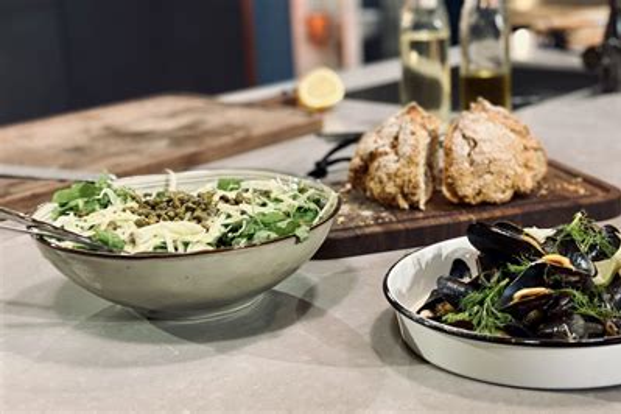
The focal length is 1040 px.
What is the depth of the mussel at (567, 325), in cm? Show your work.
Edge pixels: (538, 331), (601, 324)
Real size ≈ 5.8 cm
Size in pixels = sqrt((601 - 538)^2 + (331 - 324)^2) = 63 px
Depth = focal length * real size / size in pixels = 1040 * 5.8 / 63 = 95.7 cm
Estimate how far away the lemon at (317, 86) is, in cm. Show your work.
Edge pixels: (296, 88), (345, 88)
Real size ≈ 10.8 cm
Size in pixels = 345 - 296 = 49 px
Depth = focal length * real size / size in pixels = 1040 * 10.8 / 49 = 229.2 cm
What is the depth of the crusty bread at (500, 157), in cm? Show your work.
Edge pixels: (440, 160), (547, 160)
Real size ≈ 14.9 cm
Size in pixels = 547 - 440 = 107 px
Depth = focal length * real size / size in pixels = 1040 * 14.9 / 107 = 144.8 cm
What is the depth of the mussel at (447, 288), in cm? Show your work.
Edge pixels: (466, 262), (422, 316)
Real size ≈ 7.0 cm
Size in pixels = sqrt((466 - 422)^2 + (316 - 262)^2) = 70 px
Depth = focal length * real size / size in pixels = 1040 * 7.0 / 70 = 104.0 cm
